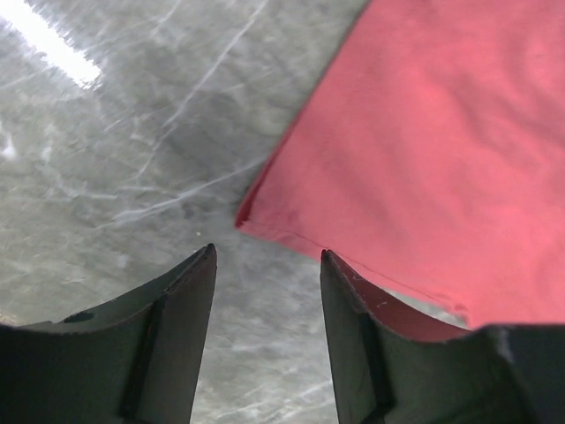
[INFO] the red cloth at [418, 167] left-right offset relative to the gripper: right 7.9 cm
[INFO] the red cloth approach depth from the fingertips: 5.7 cm
